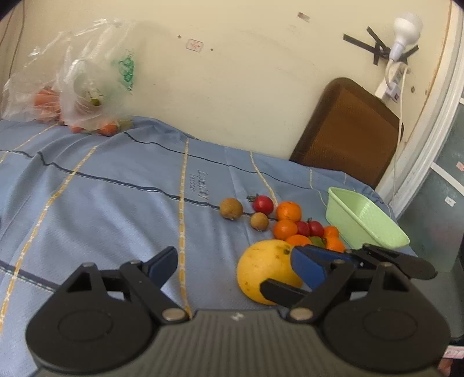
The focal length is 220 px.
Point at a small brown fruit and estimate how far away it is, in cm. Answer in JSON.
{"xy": [231, 208], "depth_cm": 26.9}
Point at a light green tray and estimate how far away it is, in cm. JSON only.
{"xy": [361, 223], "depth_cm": 29.6}
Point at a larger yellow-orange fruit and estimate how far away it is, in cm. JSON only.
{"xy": [266, 259], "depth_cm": 17.0}
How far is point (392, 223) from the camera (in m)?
0.383
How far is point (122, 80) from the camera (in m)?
0.354
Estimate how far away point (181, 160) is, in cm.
37.3
